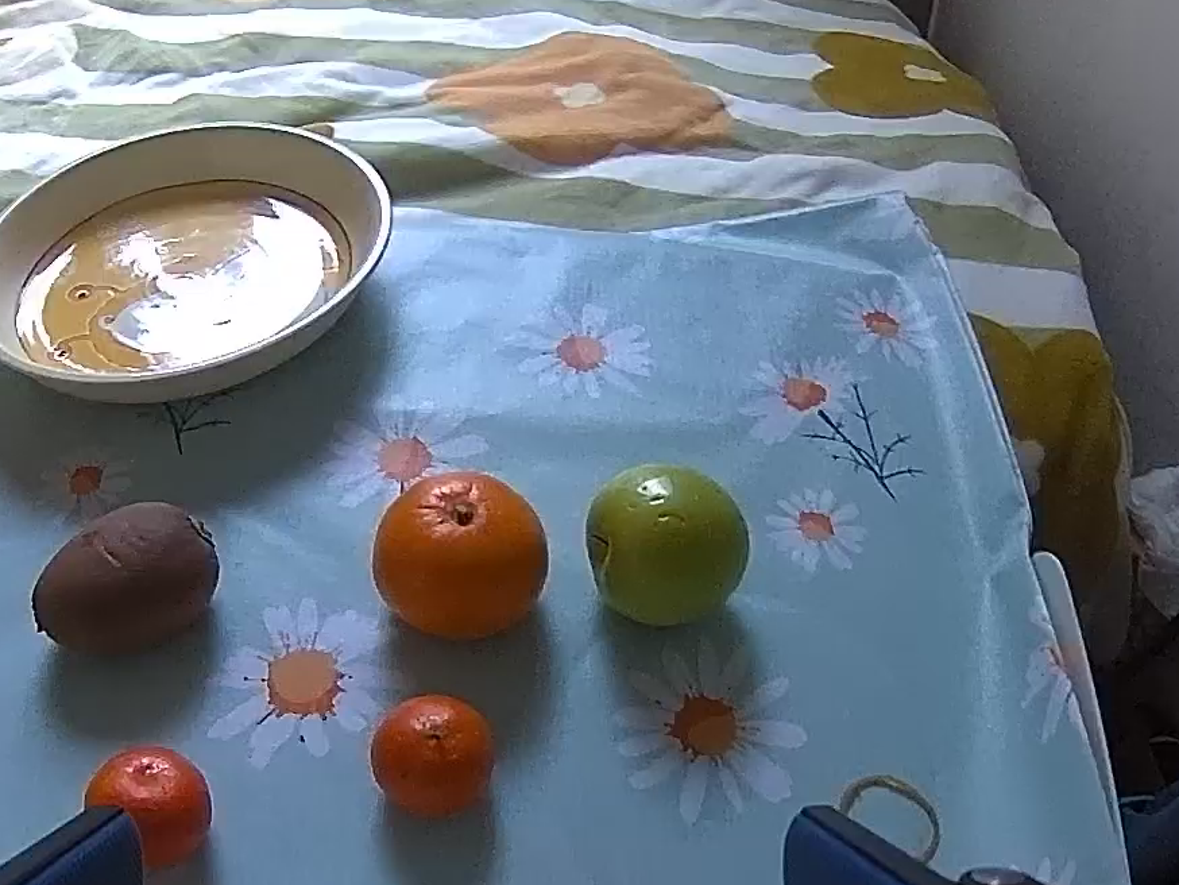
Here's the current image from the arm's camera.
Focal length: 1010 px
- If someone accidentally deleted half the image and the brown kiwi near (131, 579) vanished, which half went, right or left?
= left
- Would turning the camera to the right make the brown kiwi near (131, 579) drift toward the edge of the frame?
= yes
